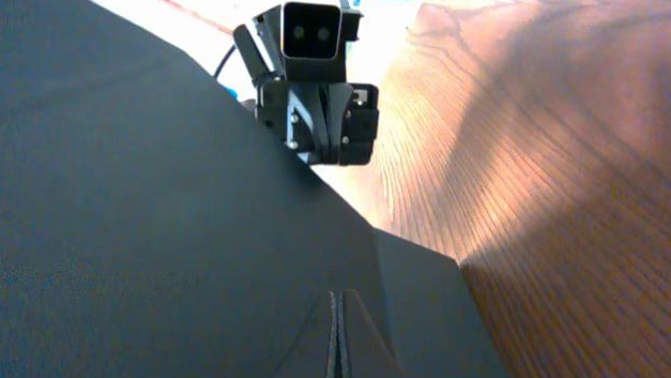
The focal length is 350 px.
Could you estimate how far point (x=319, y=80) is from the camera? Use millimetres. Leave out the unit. 282
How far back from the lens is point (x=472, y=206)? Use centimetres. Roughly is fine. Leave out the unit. 31
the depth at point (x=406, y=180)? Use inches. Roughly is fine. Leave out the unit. 19
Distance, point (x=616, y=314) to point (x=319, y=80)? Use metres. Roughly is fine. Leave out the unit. 0.24
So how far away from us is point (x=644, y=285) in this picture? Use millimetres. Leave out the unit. 161
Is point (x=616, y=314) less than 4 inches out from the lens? No
